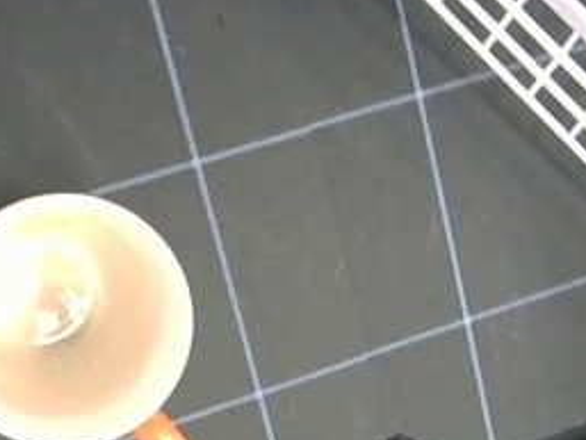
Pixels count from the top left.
From where this photo was taken, how far away is the spot at [181, 76]? Roughly is fine.
39 centimeters
Can you tell if the spot at [445, 181] is closer to the camera than the spot at [37, 169]? Yes or no?
no
dist the spot at [313, 124] to the spot at [37, 169]? Roughly is fine.
12 centimeters
